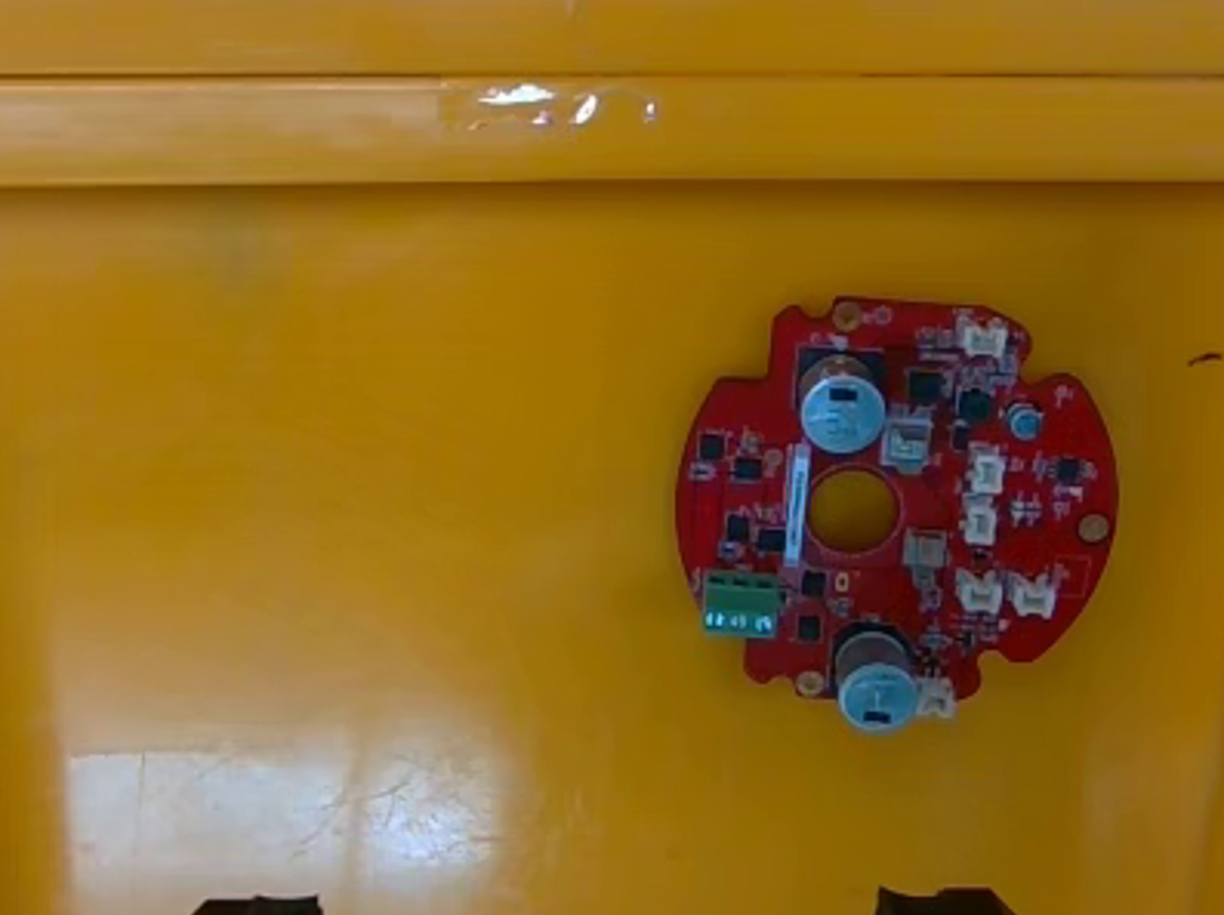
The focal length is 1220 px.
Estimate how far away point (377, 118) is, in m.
0.174
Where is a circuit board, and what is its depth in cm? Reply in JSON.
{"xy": [1006, 509], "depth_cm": 25.4}
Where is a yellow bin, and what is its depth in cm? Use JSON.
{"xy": [359, 16], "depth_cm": 16.9}
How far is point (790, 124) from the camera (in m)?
0.177
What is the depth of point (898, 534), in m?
0.259
